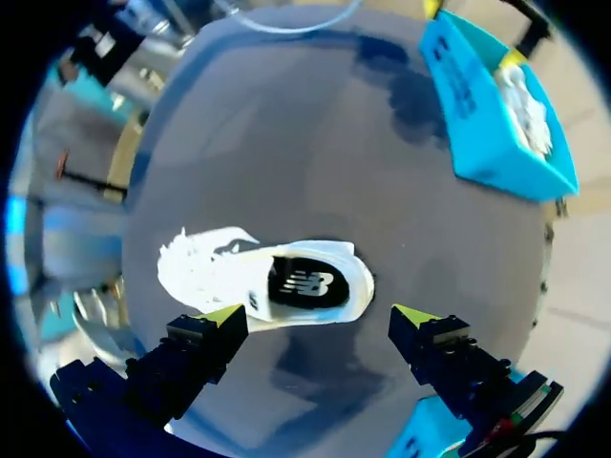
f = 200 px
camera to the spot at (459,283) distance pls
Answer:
about 25.7 centimeters
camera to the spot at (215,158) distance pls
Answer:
about 27.6 centimeters
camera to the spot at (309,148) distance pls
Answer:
about 27.1 centimeters
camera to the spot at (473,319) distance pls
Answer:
about 25.4 centimeters
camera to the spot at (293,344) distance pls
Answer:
about 26.2 centimeters
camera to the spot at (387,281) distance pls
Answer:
about 26.1 centimeters
